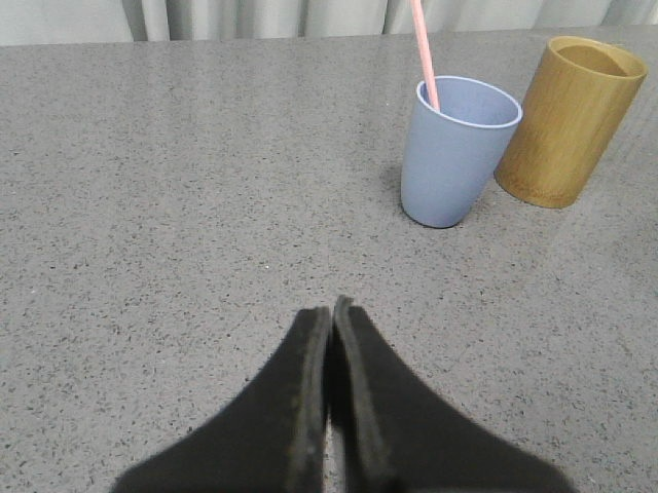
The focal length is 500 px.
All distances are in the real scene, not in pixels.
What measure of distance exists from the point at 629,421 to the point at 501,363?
0.079 m

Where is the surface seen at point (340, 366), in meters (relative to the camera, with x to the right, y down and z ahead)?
(0.002, 0.028, 0.099)

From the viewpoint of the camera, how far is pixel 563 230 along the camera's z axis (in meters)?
0.442

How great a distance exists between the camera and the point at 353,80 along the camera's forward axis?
61.8 cm

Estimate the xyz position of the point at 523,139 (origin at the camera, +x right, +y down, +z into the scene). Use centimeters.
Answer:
(17.1, -7.5, 44.7)

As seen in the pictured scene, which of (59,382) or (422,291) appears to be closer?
(59,382)

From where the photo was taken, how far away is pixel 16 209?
0.374 m

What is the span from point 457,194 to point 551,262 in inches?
3.85

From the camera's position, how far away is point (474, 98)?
406 mm

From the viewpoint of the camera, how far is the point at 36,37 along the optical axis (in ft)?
1.885

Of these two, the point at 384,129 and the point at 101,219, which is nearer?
the point at 101,219

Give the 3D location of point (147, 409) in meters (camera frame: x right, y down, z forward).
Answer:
(-0.097, 0.099, 0.271)

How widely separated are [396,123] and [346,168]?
11.2 centimetres

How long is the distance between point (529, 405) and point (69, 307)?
0.941ft

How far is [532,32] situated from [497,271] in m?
0.618

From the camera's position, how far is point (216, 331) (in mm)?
314

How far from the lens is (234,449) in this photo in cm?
6.5

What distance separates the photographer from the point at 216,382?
28.9 cm

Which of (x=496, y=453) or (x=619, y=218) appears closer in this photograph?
(x=496, y=453)

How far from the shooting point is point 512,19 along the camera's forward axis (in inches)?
34.02

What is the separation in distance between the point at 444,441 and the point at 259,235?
327 mm

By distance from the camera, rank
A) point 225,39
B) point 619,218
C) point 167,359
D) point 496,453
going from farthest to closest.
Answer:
point 225,39
point 619,218
point 167,359
point 496,453

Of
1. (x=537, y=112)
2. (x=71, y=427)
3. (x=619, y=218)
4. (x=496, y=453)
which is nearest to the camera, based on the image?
(x=496, y=453)
